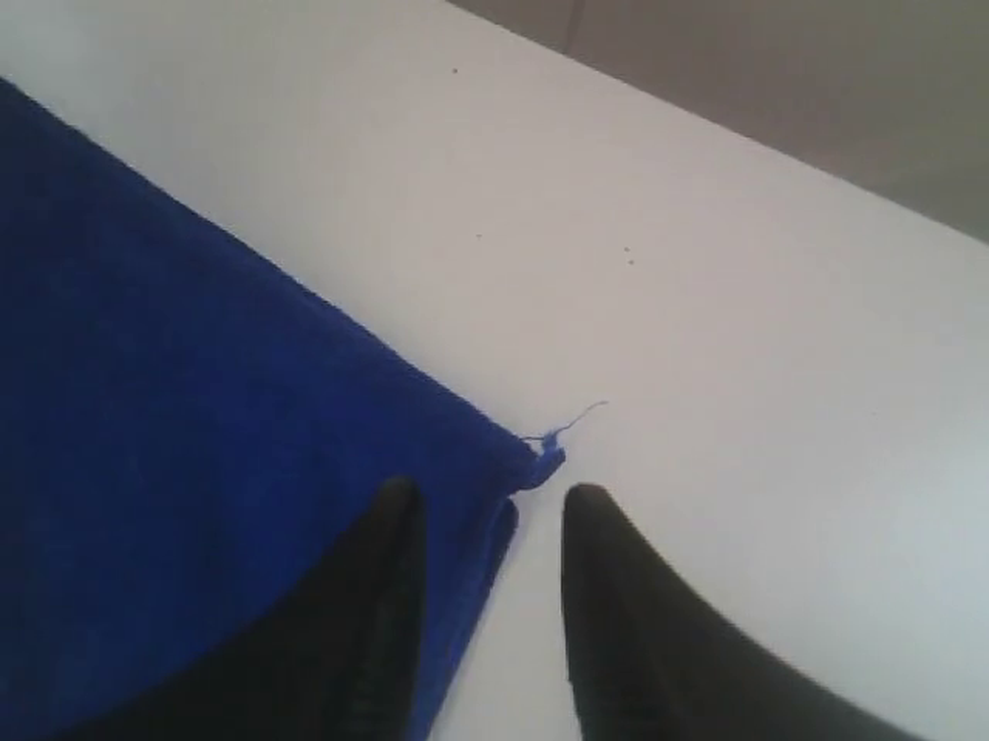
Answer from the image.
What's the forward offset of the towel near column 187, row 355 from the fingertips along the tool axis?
0.152 m
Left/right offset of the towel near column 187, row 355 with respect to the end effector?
left by 0.106 m
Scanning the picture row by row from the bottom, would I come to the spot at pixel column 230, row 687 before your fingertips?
yes
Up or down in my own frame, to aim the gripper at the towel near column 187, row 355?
down
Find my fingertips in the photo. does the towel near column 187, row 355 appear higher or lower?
higher
